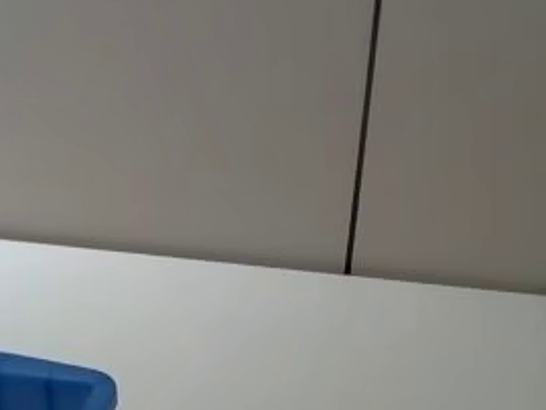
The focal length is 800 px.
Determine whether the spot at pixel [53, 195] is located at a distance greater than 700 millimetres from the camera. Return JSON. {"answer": false}
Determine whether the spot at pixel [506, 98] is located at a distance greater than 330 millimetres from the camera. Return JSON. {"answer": true}
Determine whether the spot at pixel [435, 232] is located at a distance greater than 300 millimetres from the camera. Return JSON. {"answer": true}
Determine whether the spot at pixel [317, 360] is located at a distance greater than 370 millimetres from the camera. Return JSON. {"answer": true}
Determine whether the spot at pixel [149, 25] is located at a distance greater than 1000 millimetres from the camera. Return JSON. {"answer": false}
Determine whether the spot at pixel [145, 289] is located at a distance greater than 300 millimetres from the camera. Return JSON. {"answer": true}
